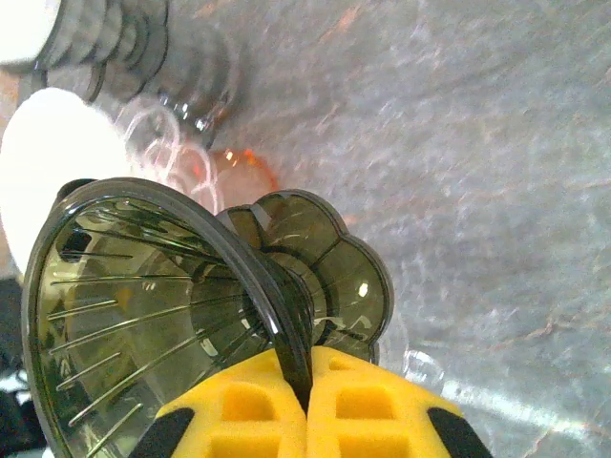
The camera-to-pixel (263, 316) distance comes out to 0.07 meters.
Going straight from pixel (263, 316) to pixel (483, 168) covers 0.24 meters.
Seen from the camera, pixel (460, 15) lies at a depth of 0.27 meters.
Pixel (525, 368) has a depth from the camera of 0.25 meters.
